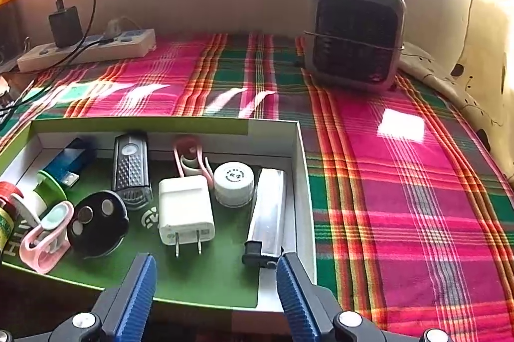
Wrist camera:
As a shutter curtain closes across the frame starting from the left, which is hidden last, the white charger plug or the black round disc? The white charger plug
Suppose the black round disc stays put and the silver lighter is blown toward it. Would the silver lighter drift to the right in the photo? No
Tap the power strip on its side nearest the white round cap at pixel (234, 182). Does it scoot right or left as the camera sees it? Left
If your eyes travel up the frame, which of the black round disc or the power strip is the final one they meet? The power strip
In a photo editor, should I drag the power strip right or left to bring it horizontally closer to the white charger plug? Right
